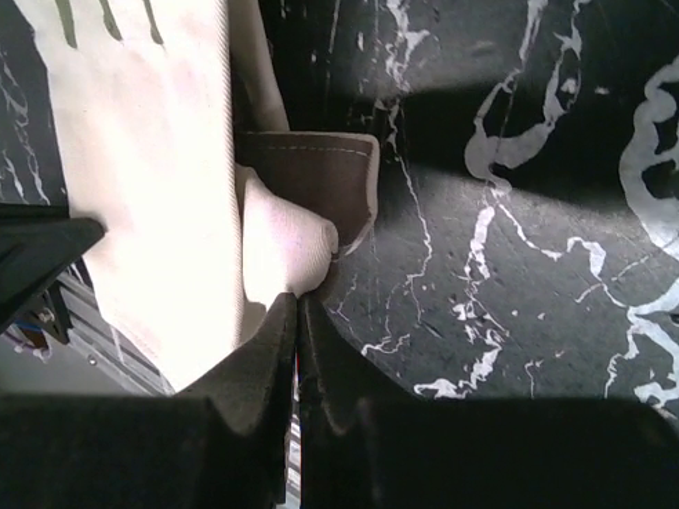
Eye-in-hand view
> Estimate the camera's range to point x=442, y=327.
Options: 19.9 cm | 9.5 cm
19.9 cm
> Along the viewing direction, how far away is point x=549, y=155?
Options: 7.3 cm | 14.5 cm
14.5 cm
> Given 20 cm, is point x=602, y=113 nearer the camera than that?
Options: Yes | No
Yes
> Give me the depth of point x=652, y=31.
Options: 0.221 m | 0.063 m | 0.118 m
0.118 m
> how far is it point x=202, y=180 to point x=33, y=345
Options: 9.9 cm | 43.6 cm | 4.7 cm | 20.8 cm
43.6 cm
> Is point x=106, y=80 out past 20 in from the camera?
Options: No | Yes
No
